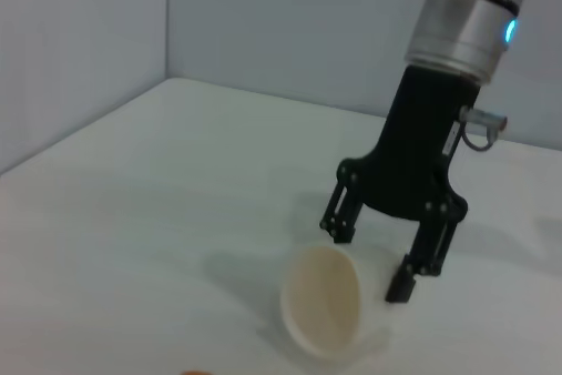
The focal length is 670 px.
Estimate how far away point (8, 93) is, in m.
0.631
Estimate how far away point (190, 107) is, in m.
0.867
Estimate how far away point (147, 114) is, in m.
0.829
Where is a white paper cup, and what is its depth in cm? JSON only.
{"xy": [334, 306], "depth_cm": 45.9}
